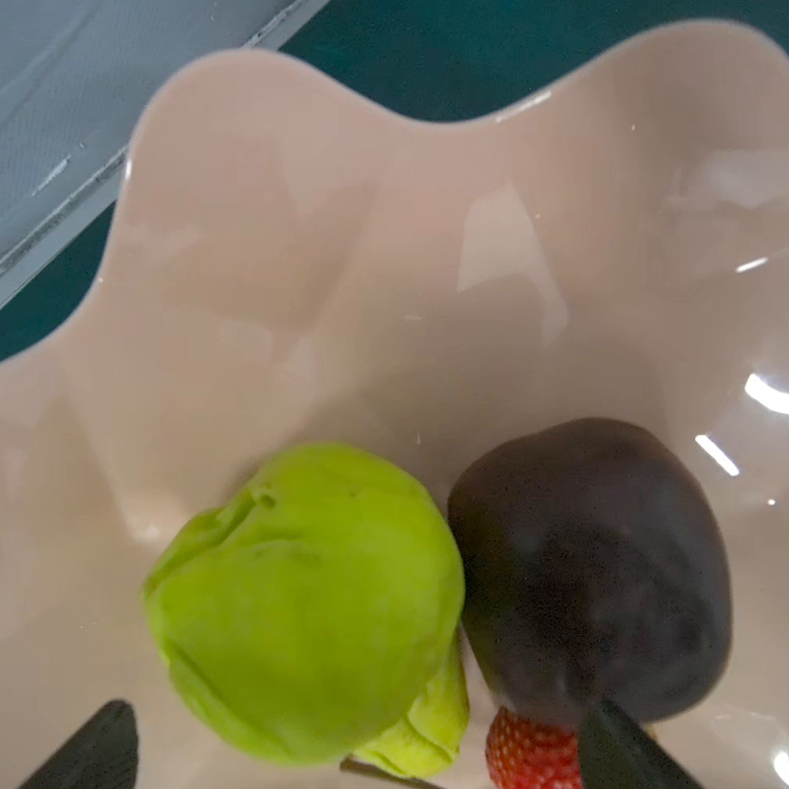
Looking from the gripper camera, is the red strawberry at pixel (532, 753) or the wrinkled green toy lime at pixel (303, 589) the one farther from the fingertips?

The red strawberry.

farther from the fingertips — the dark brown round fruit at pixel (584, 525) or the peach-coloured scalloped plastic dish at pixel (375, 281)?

The peach-coloured scalloped plastic dish.

